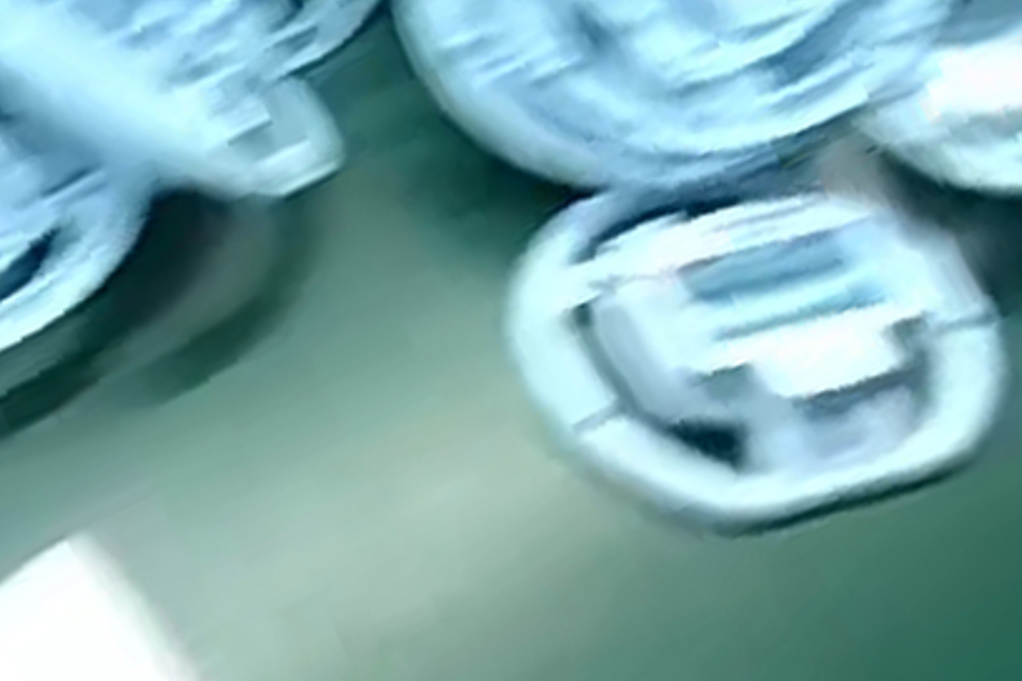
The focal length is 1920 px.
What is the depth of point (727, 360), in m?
0.424
